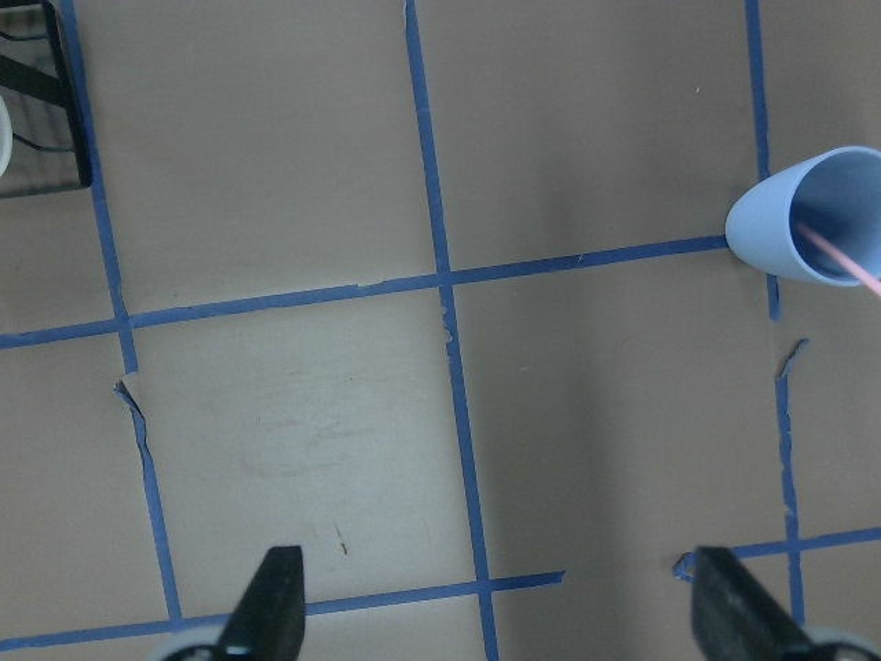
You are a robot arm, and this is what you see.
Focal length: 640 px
Prompt: left/right distance from the fingertips to the pink chopstick at pixel <843, 260>
No need to be exact. Use a full sentence.
Response: Compared with the fingertips, the pink chopstick at pixel <843, 260> sits off to the side by 9 inches right.

Prompt: Up or down relative to the camera picture to get the arm pointing at the pink chopstick at pixel <843, 260>? Use a full sentence.
Response: In the wrist camera image, pointing straight at the pink chopstick at pixel <843, 260> requires the gripper to move up.

Prompt: With 20 inches more along my pointing direction, would I still be short of the pink chopstick at pixel <843, 260>? Answer yes or no.
Response: no

